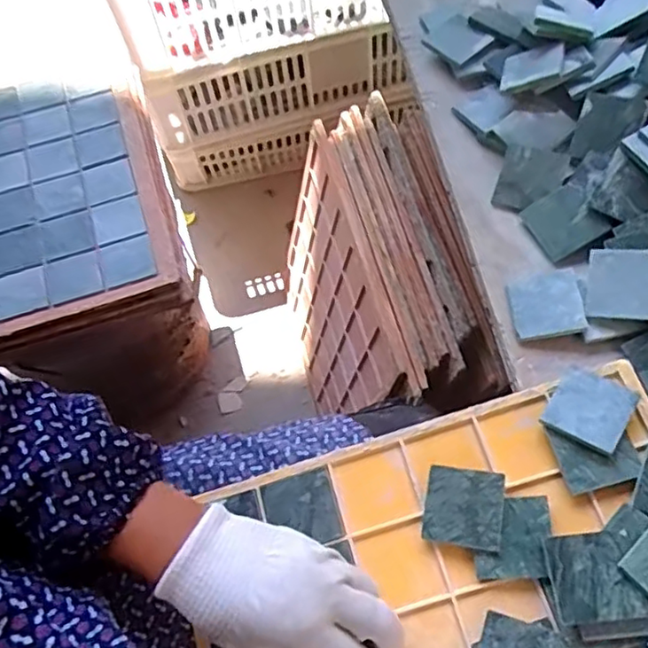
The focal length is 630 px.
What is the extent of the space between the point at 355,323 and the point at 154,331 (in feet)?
0.79

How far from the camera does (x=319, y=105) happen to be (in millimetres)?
939

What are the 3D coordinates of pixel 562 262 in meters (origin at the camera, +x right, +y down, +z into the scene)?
(0.181, -0.046, 0.472)

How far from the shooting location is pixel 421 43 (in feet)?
1.87

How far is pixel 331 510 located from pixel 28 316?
0.34m

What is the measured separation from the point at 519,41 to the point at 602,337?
0.27m

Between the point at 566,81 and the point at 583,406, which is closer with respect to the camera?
the point at 583,406

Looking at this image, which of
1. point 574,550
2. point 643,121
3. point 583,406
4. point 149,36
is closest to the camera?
point 574,550

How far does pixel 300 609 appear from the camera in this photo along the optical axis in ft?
1.07

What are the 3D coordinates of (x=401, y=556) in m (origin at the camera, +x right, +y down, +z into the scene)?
(0.051, 0.152, 0.404)

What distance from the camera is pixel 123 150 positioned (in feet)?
2.10

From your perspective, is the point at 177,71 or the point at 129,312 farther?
the point at 177,71

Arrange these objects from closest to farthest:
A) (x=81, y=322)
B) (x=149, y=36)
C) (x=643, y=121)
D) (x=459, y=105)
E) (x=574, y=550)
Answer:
(x=574, y=550)
(x=643, y=121)
(x=459, y=105)
(x=81, y=322)
(x=149, y=36)

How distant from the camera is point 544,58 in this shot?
0.51 metres

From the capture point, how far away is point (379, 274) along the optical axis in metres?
0.65

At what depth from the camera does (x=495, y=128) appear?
0.52m

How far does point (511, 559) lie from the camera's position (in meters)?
0.38

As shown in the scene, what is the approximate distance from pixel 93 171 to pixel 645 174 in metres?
0.49

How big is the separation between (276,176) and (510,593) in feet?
2.66

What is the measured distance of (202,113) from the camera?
87.2 centimetres

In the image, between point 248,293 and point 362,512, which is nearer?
point 362,512

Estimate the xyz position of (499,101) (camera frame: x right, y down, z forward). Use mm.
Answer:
(147, -185, 528)

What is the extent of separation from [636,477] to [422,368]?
250 millimetres
